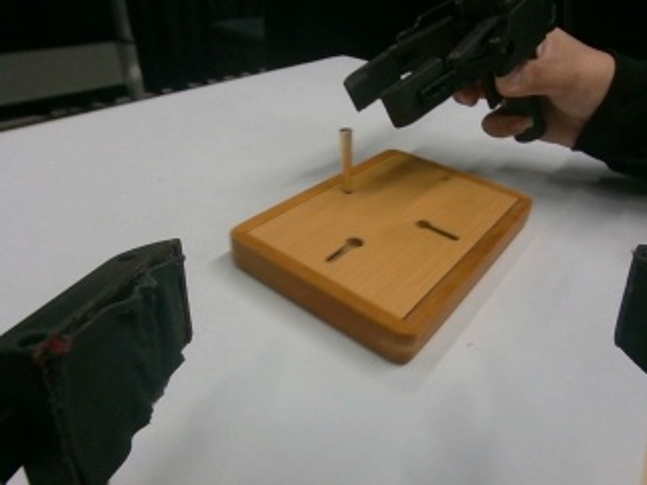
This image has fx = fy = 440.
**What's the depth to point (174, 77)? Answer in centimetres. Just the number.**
213.9

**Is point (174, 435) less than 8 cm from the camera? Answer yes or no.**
No

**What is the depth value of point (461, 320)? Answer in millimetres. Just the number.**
219

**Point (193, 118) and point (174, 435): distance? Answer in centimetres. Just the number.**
34.9

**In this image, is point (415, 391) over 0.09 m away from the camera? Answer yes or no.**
Yes

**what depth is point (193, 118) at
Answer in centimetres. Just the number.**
44.5

